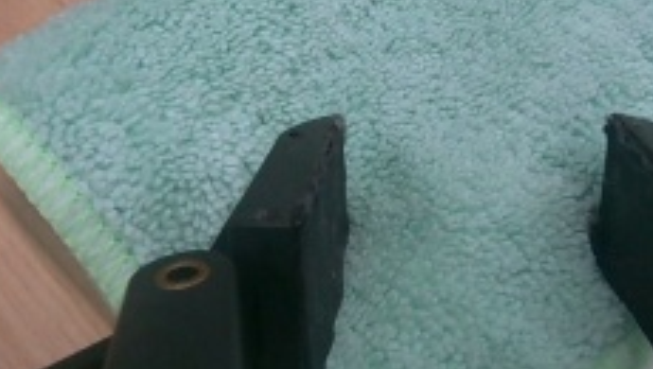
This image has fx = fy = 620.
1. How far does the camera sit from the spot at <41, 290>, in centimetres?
about 12.1 centimetres
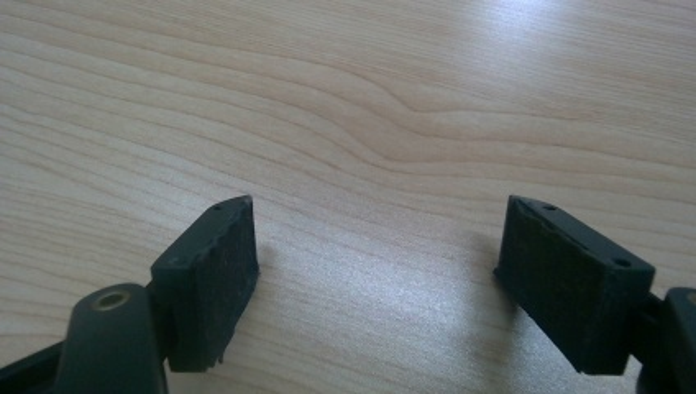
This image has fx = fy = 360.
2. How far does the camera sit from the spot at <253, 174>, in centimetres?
about 12.2 centimetres
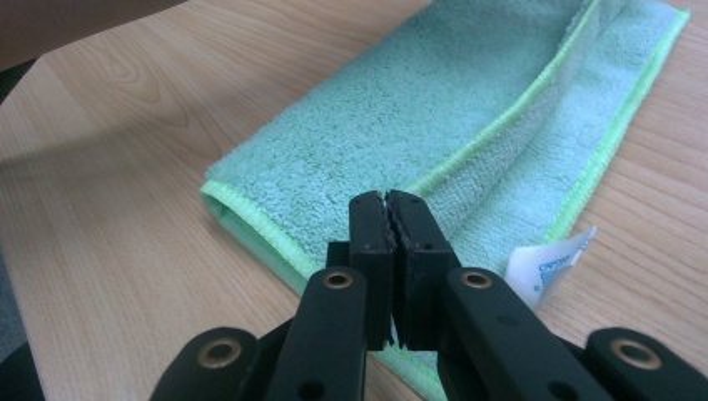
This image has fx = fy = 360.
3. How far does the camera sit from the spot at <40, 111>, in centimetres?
about 23.6 centimetres
